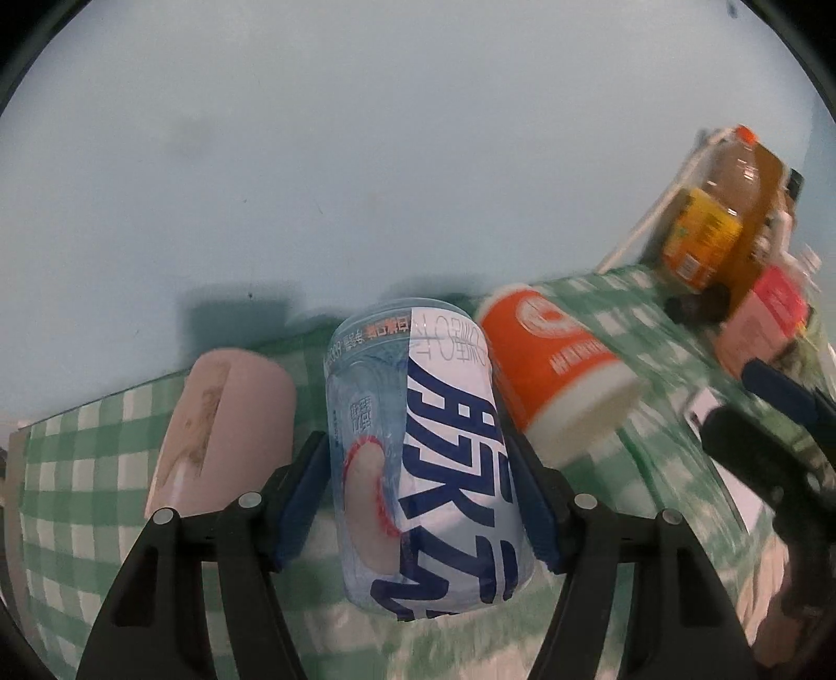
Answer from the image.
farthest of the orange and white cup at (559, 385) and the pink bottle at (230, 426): the orange and white cup
